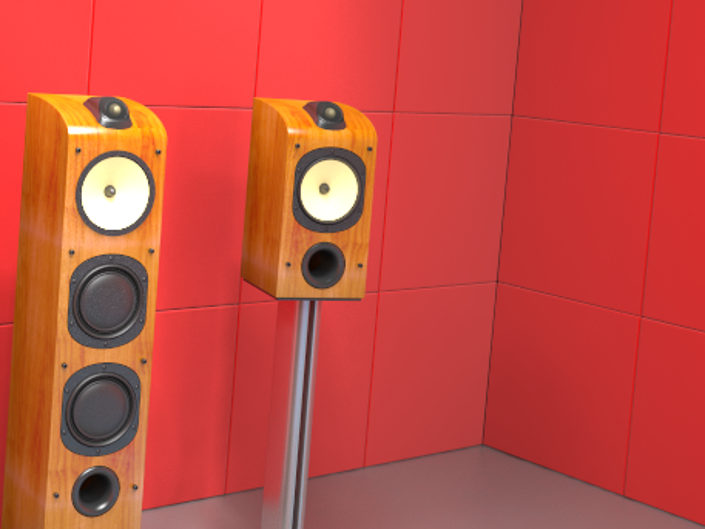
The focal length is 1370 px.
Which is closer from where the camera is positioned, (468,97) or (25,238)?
(25,238)

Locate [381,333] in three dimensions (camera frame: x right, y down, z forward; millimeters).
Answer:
(78, 191, 3884)

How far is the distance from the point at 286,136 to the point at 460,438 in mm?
1628

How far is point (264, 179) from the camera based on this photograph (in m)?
2.95

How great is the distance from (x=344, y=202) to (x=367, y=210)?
54 millimetres

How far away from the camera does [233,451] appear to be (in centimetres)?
357

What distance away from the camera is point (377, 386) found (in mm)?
3907

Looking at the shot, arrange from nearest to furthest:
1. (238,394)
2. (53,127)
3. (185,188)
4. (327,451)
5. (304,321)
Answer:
1. (53,127)
2. (304,321)
3. (185,188)
4. (238,394)
5. (327,451)

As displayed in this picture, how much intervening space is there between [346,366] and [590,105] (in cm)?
100

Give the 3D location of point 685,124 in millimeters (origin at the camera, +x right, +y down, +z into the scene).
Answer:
(869, -373, 3703)

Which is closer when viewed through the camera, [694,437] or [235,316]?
[235,316]

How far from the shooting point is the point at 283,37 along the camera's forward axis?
3.44m

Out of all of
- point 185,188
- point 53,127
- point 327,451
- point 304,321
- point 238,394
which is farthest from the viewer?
point 327,451

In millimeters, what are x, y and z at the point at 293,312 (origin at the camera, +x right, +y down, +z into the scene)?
(-128, 102, 2980)

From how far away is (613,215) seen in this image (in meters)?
3.88

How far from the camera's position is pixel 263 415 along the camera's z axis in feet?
11.9

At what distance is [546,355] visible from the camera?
4.08m

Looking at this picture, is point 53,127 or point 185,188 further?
point 185,188

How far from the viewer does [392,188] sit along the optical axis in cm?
381

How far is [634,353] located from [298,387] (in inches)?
48.7

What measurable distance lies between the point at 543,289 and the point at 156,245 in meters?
1.74

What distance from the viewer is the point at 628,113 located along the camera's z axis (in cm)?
383

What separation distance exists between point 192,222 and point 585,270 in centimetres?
122
